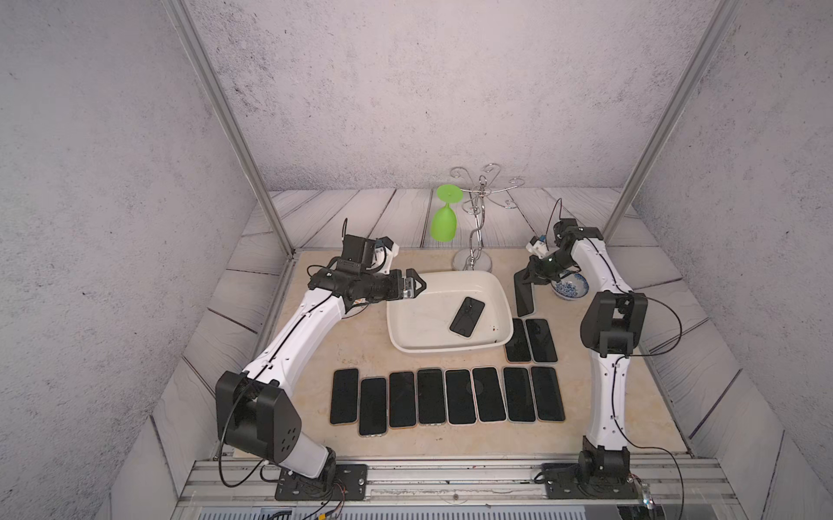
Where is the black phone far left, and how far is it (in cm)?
(373, 396), 87.8 cm
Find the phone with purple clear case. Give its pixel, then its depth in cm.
(345, 382), 90.1 cm
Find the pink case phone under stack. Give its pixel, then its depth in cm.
(470, 307), 105.6 cm
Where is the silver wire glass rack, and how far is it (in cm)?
(486, 186), 94.1 cm
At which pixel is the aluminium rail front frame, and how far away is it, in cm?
(673, 489), 74.8 cm
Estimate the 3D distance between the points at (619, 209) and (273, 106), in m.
1.118
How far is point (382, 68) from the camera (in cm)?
81.5
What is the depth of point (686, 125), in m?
0.857
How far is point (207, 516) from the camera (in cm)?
71.0
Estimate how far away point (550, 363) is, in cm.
94.1
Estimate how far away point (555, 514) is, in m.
0.710
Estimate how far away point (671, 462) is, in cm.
72.9
